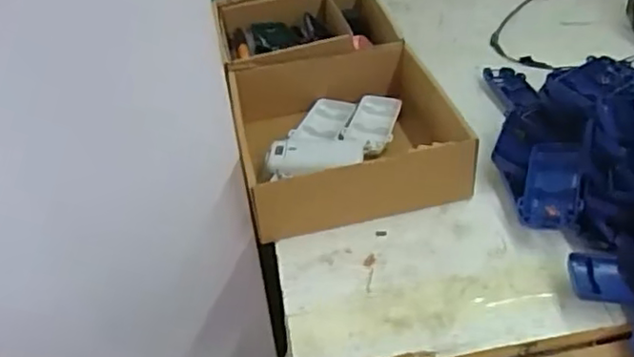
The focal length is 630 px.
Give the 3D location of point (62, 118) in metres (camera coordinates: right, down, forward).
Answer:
(-0.206, -0.049, 0.516)

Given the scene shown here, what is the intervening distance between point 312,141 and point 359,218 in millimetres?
110

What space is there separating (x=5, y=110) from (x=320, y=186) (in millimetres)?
262

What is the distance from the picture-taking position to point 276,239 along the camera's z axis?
0.570 meters

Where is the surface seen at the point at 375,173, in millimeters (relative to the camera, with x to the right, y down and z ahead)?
(51, -6, 552)

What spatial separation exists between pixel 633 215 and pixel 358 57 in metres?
0.317

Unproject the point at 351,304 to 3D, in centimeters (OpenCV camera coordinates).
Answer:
(2.8, 9.9, 51.6)

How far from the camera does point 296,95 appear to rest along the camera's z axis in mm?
706

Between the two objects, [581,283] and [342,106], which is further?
[342,106]

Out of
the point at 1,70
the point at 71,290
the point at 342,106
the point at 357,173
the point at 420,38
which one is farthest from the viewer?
the point at 420,38

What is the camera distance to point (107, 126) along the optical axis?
519mm

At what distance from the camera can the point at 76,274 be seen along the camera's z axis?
60.8 cm

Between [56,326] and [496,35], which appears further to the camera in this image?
[496,35]

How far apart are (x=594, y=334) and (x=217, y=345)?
39.6cm

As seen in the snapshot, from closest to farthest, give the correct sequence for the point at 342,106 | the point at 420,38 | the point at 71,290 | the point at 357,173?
1. the point at 357,173
2. the point at 71,290
3. the point at 342,106
4. the point at 420,38

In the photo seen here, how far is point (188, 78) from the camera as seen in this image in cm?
49.0

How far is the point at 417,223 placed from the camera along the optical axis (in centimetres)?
58.2

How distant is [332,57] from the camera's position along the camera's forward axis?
68.1cm

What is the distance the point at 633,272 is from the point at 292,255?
27.5 cm

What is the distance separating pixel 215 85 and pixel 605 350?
36.0 cm

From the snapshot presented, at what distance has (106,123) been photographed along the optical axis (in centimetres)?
51.7

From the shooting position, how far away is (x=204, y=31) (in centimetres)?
46.9
